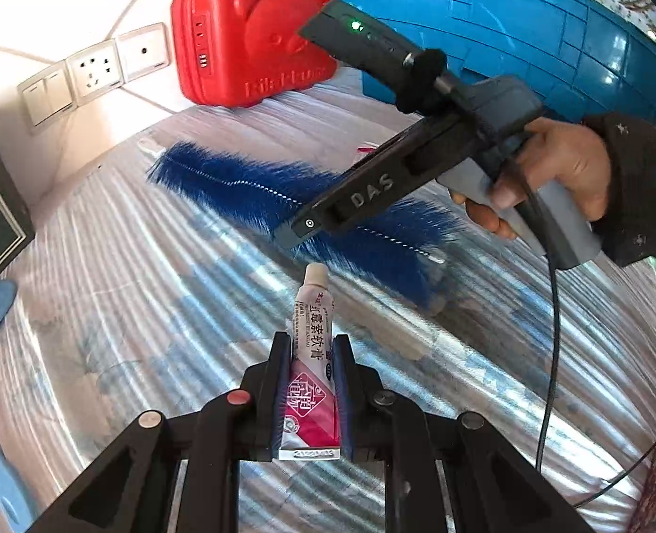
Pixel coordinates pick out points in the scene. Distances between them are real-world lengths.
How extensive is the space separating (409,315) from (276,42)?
1.330ft

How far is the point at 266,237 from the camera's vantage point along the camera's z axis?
0.725 ft

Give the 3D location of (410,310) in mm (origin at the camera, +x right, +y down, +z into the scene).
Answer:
(55, 29, 186)

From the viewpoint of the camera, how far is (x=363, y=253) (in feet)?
0.697

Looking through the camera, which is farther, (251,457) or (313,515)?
(313,515)

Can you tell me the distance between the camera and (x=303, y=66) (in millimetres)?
403

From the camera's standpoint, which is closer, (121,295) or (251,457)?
(251,457)

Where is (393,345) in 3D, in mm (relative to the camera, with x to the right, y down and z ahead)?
(40, 48, 170)

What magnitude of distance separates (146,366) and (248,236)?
12.5 cm

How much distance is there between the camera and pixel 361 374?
0.311 ft

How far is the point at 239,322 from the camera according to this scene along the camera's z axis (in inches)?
6.81

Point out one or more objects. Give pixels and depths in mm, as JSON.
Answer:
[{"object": "small pink-and-white ointment tube", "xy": [311, 374], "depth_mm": 105}]

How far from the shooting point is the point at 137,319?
0.166 meters

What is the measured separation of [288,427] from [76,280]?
22.6 cm

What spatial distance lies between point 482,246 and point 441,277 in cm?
6.3

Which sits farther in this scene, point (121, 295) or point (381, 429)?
point (121, 295)

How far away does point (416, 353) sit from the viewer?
16.7 cm

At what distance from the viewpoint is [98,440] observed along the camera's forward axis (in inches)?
4.26
